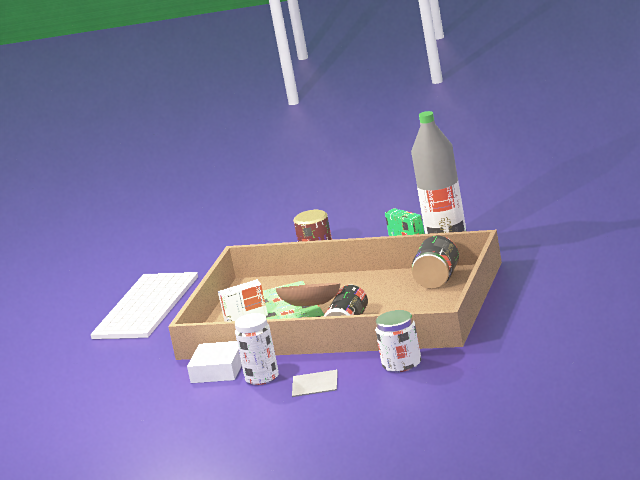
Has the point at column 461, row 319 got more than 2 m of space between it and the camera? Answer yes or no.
yes
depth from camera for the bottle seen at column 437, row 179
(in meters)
4.90 m
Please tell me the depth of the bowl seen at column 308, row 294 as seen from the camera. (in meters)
4.67 m
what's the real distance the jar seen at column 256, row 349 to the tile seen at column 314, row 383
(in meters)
0.13 m
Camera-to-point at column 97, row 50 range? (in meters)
6.89 m
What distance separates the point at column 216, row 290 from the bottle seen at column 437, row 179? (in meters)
0.52 m
